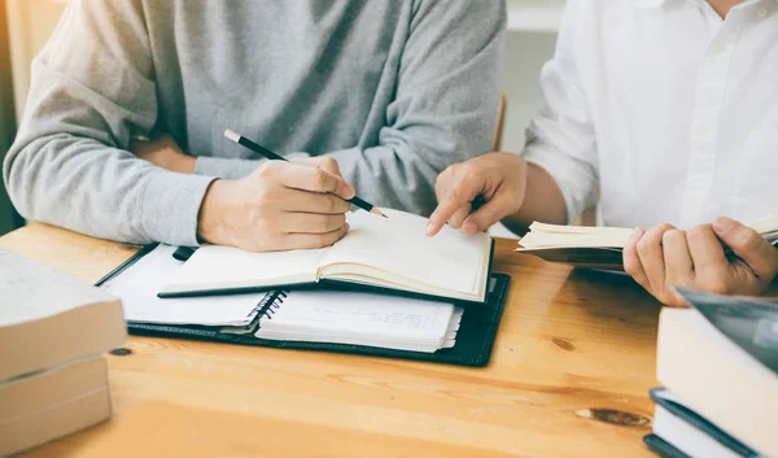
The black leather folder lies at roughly 83.6 cm from the camera.
